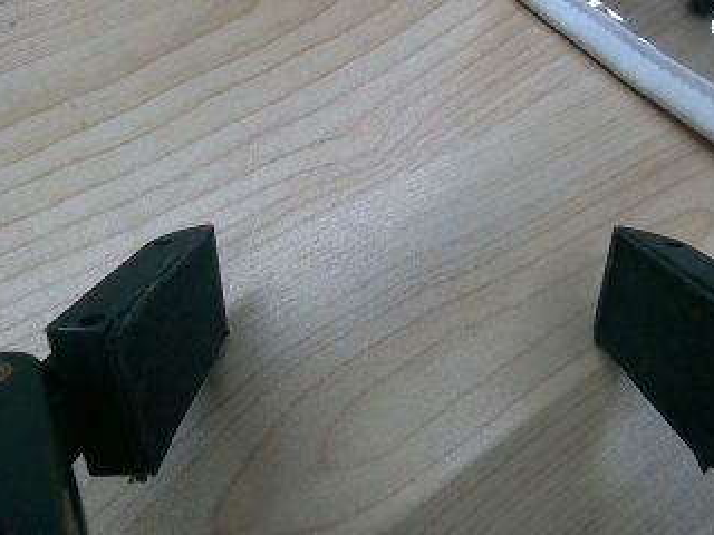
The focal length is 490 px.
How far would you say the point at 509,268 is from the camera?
0.107 meters

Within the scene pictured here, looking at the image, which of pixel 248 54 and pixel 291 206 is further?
pixel 248 54

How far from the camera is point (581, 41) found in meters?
0.131

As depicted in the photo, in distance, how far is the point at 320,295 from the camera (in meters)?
0.107

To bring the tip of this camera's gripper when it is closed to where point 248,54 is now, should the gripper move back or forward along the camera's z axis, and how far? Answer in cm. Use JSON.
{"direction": "forward", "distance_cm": 2.5}

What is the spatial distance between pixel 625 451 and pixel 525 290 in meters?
0.037

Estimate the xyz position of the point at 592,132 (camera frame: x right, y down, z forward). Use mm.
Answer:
(61, -35, 122)

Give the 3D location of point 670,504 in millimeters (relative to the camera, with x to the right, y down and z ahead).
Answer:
(58, 44, 86)

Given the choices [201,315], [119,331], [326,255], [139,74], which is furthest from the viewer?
[139,74]

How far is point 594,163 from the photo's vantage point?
118 millimetres

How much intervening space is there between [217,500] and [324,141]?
84 millimetres

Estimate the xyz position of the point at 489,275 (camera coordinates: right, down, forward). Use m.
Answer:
(0.030, 0.002, 0.107)

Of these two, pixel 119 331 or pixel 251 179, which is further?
pixel 251 179

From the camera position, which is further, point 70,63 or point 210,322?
point 70,63

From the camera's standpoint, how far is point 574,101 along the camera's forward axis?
126 millimetres

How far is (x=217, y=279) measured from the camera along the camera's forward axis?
9.0 centimetres

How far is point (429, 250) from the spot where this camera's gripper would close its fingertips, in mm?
6

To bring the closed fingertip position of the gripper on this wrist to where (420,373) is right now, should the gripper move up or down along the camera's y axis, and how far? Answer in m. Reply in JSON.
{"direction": "down", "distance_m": 0.020}

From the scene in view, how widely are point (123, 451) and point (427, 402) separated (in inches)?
2.13

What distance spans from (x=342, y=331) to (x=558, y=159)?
0.227 ft

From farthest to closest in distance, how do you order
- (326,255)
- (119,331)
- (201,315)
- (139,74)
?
(139,74)
(326,255)
(201,315)
(119,331)

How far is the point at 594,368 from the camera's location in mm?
98

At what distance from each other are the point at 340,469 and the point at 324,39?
113mm

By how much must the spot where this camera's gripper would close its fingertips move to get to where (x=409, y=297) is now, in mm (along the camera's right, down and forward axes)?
(-4, 5, -5)

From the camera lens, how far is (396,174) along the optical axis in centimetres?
11.8

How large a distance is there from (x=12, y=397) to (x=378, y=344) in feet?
0.204

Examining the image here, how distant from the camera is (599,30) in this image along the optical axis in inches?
5.11
